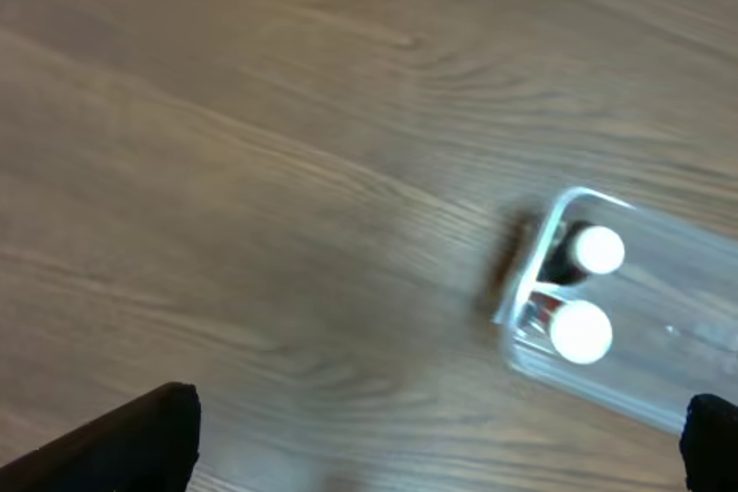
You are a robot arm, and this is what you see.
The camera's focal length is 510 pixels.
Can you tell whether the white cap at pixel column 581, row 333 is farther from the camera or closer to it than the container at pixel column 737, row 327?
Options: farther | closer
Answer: closer
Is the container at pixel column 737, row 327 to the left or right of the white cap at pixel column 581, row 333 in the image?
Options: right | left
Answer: right
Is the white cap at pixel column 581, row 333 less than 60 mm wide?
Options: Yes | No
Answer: Yes
